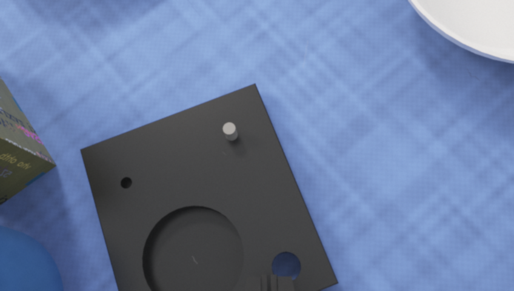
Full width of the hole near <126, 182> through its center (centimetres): 0.5 centimeters
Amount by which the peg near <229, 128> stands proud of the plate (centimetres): 0.8 centimeters
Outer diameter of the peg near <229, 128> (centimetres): 0.5 centimeters
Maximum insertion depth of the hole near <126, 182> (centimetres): 0.4 centimeters
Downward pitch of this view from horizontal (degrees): 73 degrees
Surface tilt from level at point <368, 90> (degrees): 0 degrees
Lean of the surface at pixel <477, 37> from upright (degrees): 90 degrees
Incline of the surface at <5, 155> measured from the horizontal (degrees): 90 degrees
